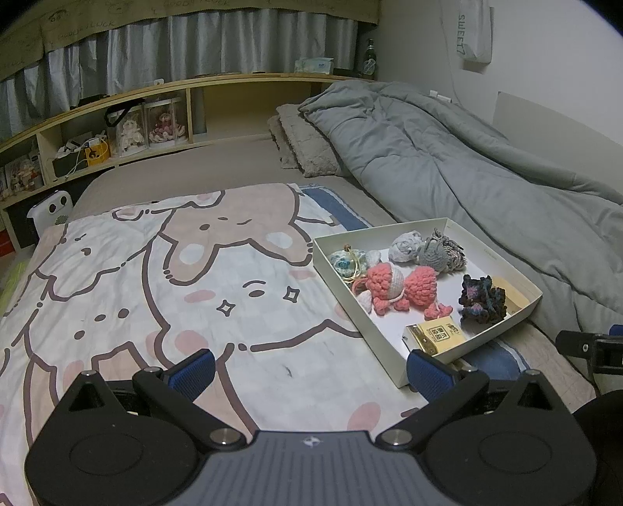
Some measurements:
Taking the white shallow box at [343, 280] as the reference, how far behind it is pixel [112, 89] in depth? Measure in metres. ~0.466 m
Tell me how far it is between the grey crochet toy at [430, 252] and the yellow card packet at [438, 335]. Measure in metres. ~0.164 m
depth check: the cartoon rabbit blanket at [156, 272] vs the wooden headboard shelf at [136, 116], which is farther the wooden headboard shelf
How much more distant from the viewpoint is pixel [353, 259] than the yellow card packet at [438, 335]? Measure in metres. ~0.117 m
What is the depth value of the grey crochet toy at [430, 252]? Measure in metres. ~0.447 m
Determine whether pixel [202, 137] is located at a distance greater than 0.5 m from the camera. Yes or no? yes
Let me know the depth of pixel [293, 405]. Measure in metres. ~0.288 m
Range to pixel [368, 89]? Measure in metres. ~0.884 m
